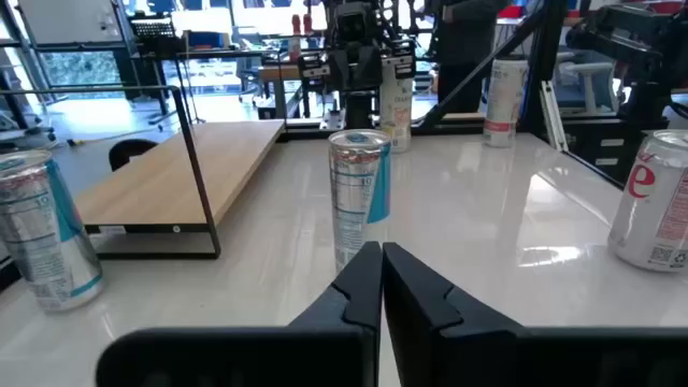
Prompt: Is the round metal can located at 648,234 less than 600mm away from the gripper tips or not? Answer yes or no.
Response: Yes

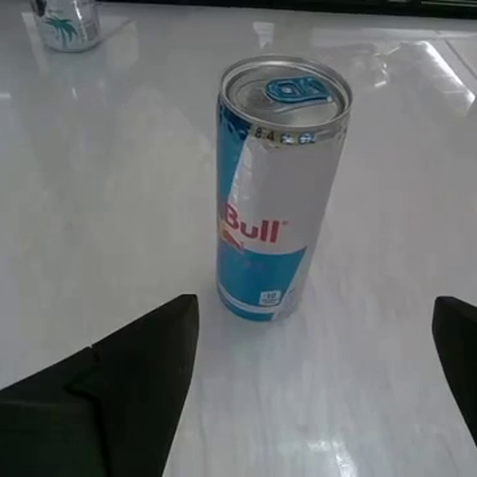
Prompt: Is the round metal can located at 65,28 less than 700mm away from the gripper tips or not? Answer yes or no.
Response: Yes

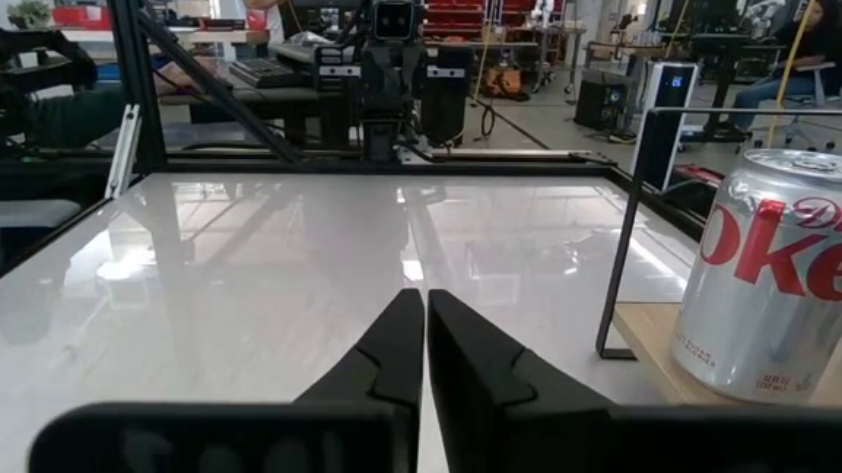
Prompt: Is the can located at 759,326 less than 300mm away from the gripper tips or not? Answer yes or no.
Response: Yes

